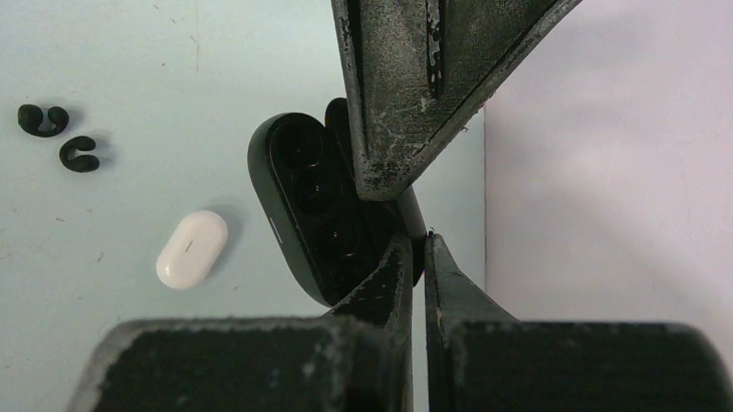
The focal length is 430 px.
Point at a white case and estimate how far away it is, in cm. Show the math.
Pixel: (192, 248)
Edges: (170, 287), (215, 212)
Span in pixels = sqrt((215 - 170)**2 + (287 - 212)**2) = 87 px
True span ~ 6.8 cm
Depth = focal length * true span / span in pixels = 430 * 6.8 / 87 = 33.6 cm
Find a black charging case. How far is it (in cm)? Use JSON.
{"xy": [298, 190], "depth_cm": 13.0}
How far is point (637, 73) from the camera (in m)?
0.49
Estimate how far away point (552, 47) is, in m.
0.57
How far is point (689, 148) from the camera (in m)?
0.46
